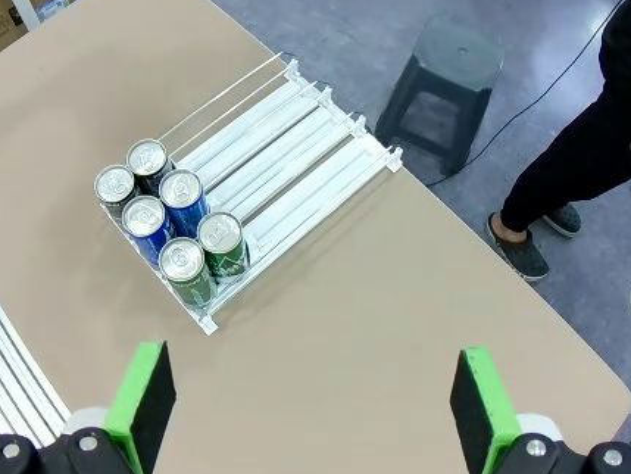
what is distance of point (590, 283) to the camera Answer: ~173cm
Say the depth of point (174, 314). Answer: ~70cm
What depth does the camera see point (589, 336) at? Answer: ~165cm
Determine whether point (569, 237) is positioned farther from the camera than point (111, 398). (Y/N) Answer: Y
Compare the depth of point (567, 99) and point (397, 105). Which is farther? Answer: point (567, 99)
Q: distance between point (590, 283) and point (589, 336)? Answer: ~20cm
Could you work out the distance between point (397, 105) and point (567, 99)? Answer: ~88cm
